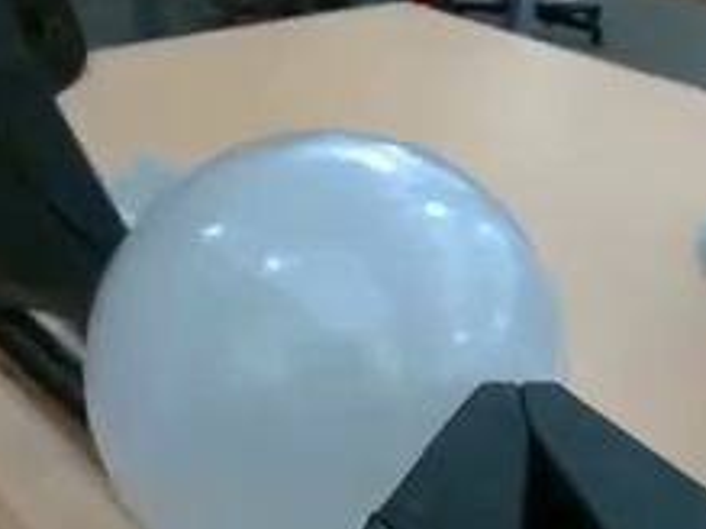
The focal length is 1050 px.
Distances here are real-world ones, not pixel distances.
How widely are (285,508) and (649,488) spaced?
0.063m

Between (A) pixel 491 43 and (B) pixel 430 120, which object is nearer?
(B) pixel 430 120

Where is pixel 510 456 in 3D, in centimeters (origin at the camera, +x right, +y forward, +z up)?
(1.3, 8.7, -1.6)

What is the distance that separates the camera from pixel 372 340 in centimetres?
13.2

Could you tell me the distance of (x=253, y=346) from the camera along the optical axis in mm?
132

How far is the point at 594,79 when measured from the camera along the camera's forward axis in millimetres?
1192

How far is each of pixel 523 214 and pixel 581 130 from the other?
0.726ft

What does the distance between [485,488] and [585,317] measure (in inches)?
25.11

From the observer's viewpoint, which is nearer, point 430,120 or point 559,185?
point 559,185

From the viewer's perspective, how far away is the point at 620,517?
75 mm

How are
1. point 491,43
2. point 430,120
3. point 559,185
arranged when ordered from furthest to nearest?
point 491,43 → point 430,120 → point 559,185

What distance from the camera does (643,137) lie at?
101.4 cm

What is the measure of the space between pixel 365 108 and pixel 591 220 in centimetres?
32.1

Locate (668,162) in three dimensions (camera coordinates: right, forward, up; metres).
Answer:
(0.293, 0.961, 0.094)

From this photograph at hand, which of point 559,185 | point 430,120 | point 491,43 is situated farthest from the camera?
point 491,43

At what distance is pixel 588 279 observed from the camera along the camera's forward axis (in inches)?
29.52

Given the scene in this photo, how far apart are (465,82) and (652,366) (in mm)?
585

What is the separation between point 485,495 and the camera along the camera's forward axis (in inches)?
3.12

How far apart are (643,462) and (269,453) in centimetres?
5.9

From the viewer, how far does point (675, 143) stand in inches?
39.63

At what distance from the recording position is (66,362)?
2.018 feet

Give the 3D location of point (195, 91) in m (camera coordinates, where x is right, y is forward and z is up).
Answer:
(-0.159, 1.107, 0.178)
